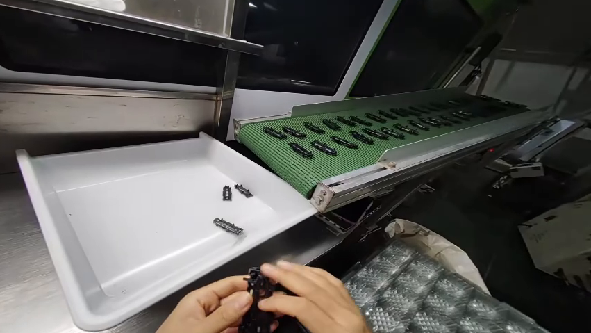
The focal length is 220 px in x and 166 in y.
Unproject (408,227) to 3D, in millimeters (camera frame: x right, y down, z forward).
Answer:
(516, 374, 1065)

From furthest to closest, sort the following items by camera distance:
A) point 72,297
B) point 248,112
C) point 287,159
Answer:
1. point 248,112
2. point 287,159
3. point 72,297

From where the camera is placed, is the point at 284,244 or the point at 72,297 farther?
the point at 284,244

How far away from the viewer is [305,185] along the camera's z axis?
41.0 centimetres

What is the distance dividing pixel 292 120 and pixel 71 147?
55.8 centimetres

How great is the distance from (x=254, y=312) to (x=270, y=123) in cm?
50.6

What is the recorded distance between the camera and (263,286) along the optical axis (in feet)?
0.658

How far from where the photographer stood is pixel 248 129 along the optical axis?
559 millimetres

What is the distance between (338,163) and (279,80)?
85.3 cm

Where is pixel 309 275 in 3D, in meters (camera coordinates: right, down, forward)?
(0.013, 0.138, 0.203)

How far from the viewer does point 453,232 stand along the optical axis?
6.845 ft

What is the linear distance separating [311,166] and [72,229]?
0.464m

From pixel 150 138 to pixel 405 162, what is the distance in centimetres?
65.4

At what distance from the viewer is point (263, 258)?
54.5 centimetres

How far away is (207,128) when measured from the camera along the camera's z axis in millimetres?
689

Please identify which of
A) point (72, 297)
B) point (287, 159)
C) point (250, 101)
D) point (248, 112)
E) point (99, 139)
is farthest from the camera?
point (250, 101)

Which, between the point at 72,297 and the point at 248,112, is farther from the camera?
the point at 248,112

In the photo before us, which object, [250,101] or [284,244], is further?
[250,101]

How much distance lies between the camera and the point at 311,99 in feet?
3.211

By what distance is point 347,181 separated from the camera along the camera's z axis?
1.315ft

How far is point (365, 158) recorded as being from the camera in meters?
0.487

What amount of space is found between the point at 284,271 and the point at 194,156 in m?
0.505

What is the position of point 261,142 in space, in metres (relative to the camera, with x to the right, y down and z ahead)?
(-0.082, -0.074, 0.516)
